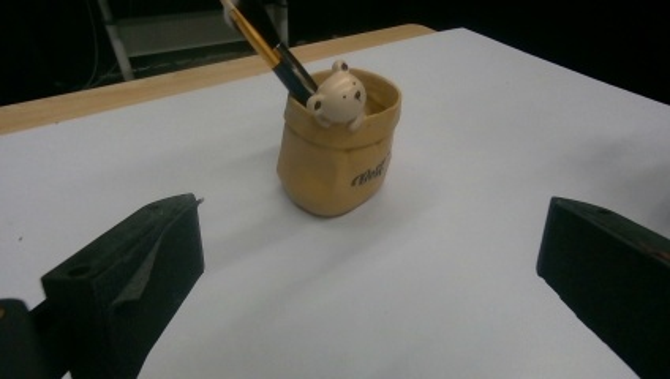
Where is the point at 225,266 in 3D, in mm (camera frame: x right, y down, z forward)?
(-68, 46, 210)

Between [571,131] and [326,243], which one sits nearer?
[326,243]

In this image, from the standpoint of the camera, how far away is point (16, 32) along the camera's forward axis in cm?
118.1

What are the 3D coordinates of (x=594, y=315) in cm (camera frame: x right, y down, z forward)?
(5.8, 2.8, 7.6)

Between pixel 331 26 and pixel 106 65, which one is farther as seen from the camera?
pixel 331 26

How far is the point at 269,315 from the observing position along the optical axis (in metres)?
0.189

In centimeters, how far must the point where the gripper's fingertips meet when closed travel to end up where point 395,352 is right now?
10.5

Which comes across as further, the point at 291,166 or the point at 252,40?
the point at 291,166

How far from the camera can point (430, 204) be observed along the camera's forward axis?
265 millimetres

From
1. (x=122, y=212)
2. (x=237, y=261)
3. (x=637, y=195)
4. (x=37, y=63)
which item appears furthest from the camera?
(x=37, y=63)

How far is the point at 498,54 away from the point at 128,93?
504mm

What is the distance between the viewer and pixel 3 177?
0.250m

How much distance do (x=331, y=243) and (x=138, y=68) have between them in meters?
2.014

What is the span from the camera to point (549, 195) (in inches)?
11.17

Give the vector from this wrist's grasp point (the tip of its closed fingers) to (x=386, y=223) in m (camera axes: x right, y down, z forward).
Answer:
(0.027, 0.016, 0.133)

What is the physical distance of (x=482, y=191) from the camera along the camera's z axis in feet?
0.917

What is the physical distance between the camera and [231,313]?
188 mm

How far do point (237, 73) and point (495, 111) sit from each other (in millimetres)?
319

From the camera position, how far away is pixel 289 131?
221mm

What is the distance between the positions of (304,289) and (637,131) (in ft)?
1.330

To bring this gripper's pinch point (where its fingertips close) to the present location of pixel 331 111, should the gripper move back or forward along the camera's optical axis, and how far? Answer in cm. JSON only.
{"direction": "forward", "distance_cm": 6.8}

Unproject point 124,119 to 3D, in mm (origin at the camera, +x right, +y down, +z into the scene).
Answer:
(-197, -66, 316)

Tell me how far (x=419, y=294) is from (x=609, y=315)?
0.455ft

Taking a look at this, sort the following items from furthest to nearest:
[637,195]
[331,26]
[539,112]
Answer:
[331,26], [539,112], [637,195]

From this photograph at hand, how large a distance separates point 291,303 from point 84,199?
170 millimetres

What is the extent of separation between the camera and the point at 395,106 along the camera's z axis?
0.216m

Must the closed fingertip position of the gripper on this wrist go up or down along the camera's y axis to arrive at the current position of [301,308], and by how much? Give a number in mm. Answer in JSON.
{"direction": "down", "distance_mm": 59}
